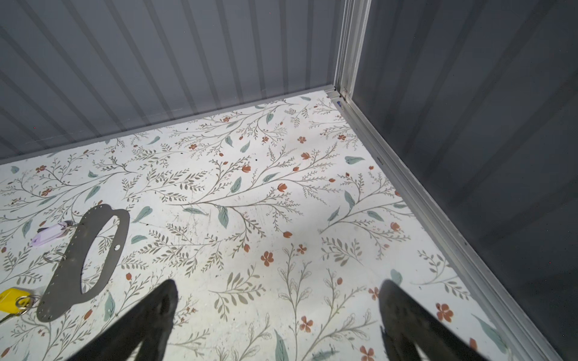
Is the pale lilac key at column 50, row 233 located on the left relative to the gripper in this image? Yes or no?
yes

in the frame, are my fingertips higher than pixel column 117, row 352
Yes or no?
Yes.

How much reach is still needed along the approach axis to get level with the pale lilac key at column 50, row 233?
Around 172 mm forward.

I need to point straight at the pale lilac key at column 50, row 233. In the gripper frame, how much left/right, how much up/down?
Move 349 mm left and 120 mm down.

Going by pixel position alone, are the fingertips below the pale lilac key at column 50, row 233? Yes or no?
Yes.

